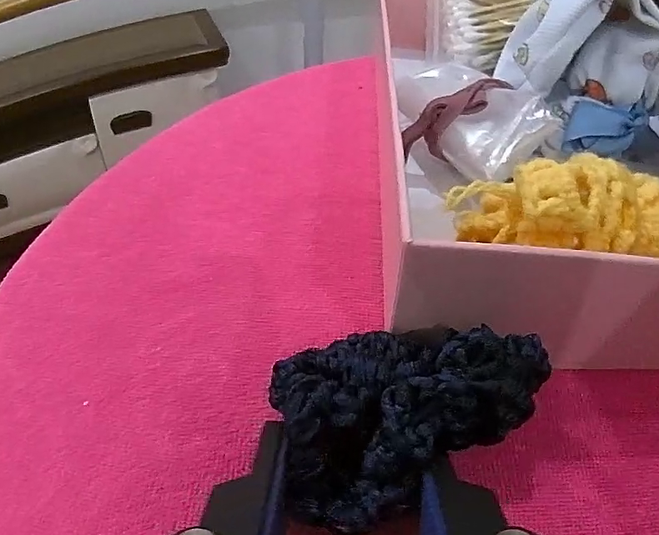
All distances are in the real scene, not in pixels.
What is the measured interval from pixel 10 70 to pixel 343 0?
0.928 m

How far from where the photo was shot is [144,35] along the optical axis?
1.127 m

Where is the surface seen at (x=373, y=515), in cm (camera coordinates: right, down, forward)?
(0.9, 5.0, 9.8)

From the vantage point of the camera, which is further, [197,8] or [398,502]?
[197,8]

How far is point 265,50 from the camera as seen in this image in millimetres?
1407

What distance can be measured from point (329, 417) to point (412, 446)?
0.063ft

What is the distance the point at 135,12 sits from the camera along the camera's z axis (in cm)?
117.9

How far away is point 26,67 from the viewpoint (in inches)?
39.89

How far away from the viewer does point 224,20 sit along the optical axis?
1.300m

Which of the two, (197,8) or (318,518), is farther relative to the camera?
(197,8)

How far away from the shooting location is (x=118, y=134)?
1098 millimetres

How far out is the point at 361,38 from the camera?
1502 millimetres

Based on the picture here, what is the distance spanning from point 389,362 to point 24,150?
1.167m

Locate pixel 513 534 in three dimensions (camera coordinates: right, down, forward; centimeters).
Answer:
(3.1, 4.4, 7.5)

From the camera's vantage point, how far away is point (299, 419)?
10.6cm

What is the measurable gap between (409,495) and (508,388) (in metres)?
0.031
